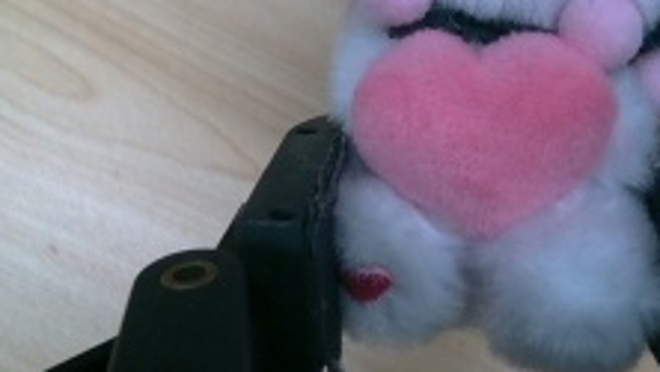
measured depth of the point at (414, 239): 7.1 centimetres
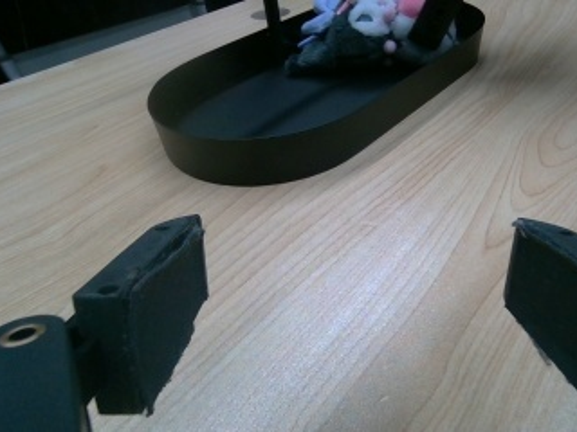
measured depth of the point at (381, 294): 15.8 centimetres
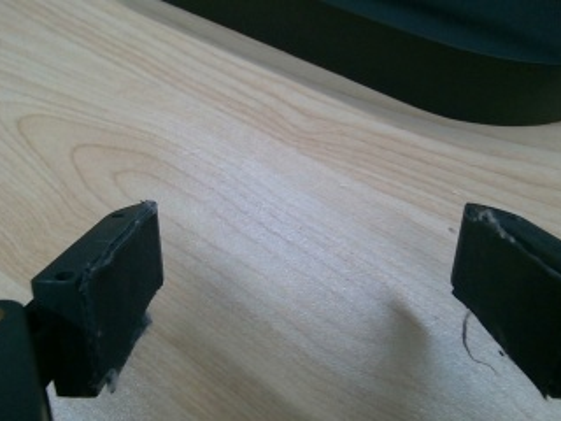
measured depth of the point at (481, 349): 10.9 centimetres
